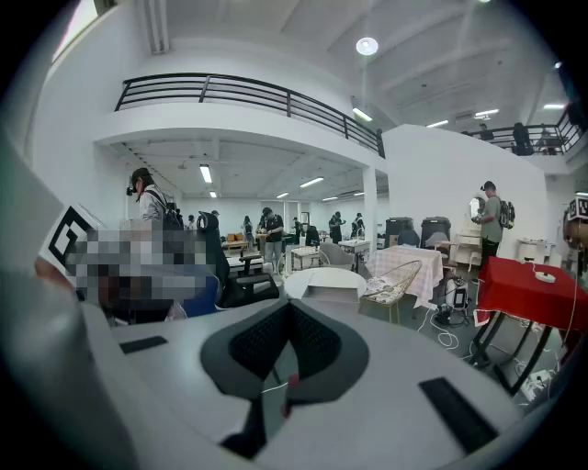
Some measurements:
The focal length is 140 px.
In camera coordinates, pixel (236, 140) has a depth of 227 centimeters.
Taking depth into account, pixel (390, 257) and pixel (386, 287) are 48 centimeters apart.
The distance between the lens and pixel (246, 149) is 265 centimeters.
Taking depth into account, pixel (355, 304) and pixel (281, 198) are 578 centimeters apart.
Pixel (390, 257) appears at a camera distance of 131 centimeters.
